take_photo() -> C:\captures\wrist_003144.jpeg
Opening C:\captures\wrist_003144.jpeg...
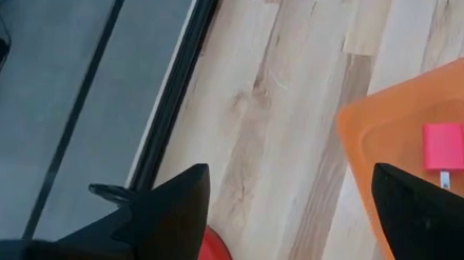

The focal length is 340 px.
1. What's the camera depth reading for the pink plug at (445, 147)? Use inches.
10.4 inches.
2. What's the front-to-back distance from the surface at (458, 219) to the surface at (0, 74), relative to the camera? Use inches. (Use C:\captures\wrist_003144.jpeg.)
92.1 inches.
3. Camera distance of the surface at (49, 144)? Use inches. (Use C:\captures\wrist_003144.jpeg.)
77.7 inches.
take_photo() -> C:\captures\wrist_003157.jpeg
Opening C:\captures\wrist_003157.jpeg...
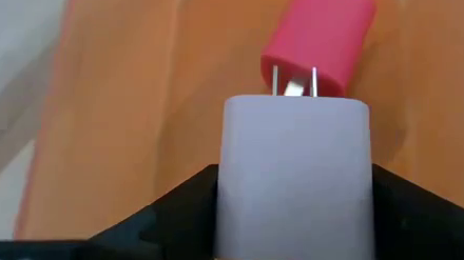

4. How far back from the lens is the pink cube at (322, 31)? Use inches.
4.8 inches.
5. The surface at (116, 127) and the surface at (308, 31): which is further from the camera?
The surface at (116, 127).
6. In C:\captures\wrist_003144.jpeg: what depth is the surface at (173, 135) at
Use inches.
17.6 inches.
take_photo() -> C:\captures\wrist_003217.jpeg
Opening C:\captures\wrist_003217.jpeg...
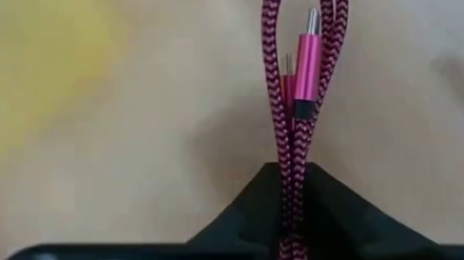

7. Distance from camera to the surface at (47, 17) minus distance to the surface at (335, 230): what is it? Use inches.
3.2 inches.
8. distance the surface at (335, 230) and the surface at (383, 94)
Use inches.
2.6 inches.
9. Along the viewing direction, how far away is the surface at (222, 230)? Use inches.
2.6 inches.
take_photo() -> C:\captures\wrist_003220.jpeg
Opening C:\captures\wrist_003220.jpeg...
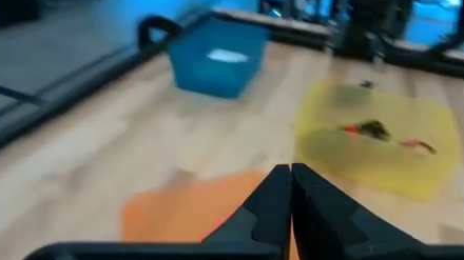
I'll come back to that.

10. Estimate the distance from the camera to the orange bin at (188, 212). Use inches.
14.0 inches.
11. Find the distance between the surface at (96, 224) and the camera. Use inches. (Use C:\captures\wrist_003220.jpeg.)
13.4 inches.
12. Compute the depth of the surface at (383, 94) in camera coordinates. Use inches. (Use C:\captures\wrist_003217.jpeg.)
4.5 inches.
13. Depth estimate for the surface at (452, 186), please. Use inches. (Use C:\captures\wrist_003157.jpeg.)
5.4 inches.
